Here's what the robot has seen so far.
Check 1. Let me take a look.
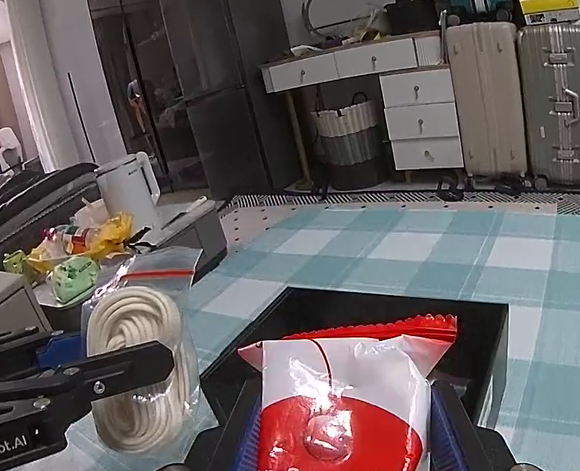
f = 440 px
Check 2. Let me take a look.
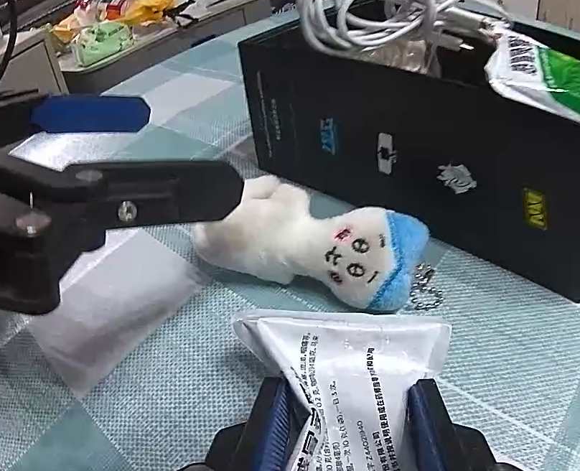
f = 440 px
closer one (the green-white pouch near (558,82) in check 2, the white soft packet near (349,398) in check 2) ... white soft packet
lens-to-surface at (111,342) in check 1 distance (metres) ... 0.20
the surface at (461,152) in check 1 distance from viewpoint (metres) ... 1.87
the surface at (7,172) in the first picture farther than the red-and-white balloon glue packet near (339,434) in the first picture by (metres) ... 3.45
